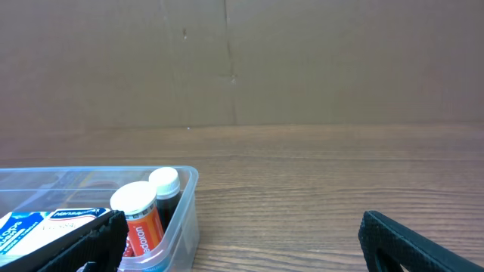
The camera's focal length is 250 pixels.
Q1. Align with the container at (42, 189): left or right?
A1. left

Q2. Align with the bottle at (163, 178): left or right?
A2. left

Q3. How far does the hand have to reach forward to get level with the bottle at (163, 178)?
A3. about 139 mm

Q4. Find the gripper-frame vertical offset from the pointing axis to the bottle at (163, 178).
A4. down: 75 mm

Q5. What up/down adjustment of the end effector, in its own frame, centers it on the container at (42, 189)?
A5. down: 136 mm

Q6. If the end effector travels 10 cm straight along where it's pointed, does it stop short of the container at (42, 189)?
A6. yes

